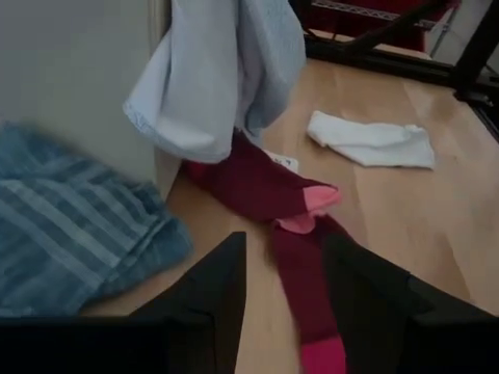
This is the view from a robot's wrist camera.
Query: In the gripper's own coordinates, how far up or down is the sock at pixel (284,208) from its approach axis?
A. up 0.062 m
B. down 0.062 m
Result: B
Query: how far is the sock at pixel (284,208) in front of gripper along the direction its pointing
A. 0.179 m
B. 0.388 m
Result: A
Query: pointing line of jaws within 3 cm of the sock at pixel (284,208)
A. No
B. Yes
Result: A
